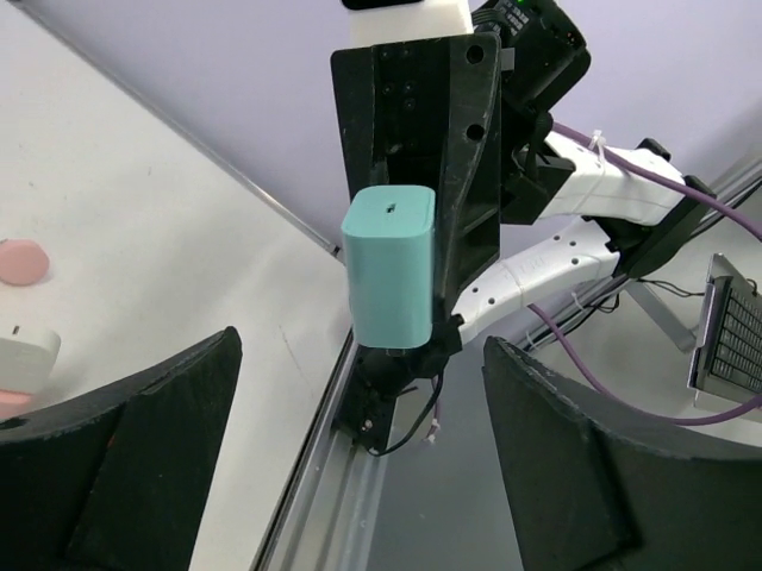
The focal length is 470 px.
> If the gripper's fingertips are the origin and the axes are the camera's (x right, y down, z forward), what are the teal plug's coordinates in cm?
(0.8, -3.5, -1.0)
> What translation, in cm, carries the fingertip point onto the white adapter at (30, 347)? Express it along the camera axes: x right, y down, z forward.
(-21.0, 1.9, 13.6)
